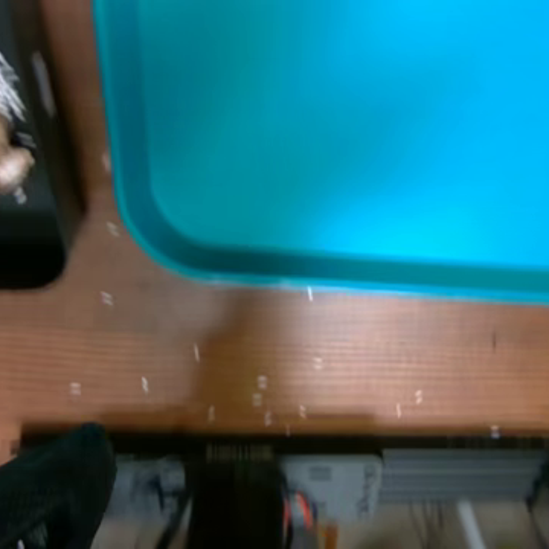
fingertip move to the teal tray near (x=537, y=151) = Right by 10.1 centimeters, up by 1.5 centimeters and forward by 19.7 centimeters.
